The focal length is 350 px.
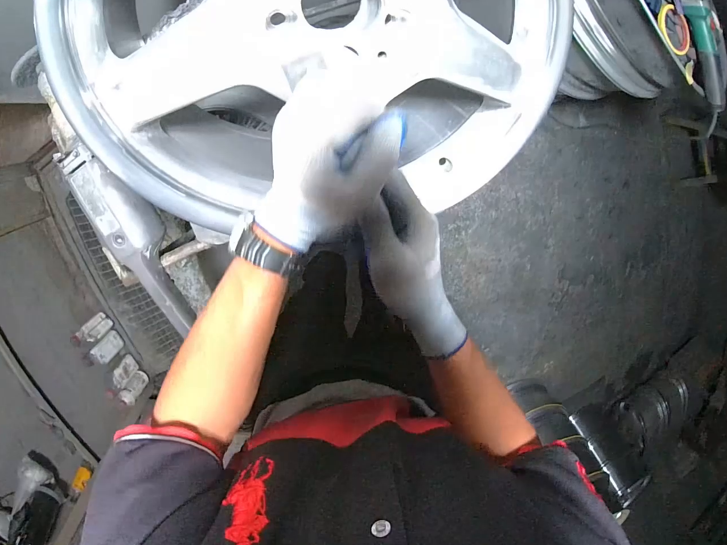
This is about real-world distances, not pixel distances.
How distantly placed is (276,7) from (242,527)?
0.423 m

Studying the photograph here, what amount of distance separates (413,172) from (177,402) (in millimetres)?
369

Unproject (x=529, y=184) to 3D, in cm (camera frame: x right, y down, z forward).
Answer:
(65.1, -32.1, 120.4)

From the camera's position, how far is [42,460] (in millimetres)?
613

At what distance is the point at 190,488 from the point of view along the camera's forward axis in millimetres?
202

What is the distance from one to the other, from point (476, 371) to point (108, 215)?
0.492 m

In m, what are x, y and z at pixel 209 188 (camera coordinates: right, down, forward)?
(-0.158, -0.089, 0.333)

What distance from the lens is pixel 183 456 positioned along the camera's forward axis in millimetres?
223

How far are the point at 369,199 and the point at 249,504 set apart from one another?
0.758 feet

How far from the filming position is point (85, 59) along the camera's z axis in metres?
0.185

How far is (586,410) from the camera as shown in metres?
1.651

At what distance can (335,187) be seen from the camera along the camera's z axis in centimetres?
23.1

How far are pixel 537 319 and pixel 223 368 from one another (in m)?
1.465

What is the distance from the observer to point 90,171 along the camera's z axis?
13.52 inches

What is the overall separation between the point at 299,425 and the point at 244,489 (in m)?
0.106

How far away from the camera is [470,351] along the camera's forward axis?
32.8 cm

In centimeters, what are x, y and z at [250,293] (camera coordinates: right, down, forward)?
(-9.4, 1.7, 27.9)

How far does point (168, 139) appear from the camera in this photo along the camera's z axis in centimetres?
29.1
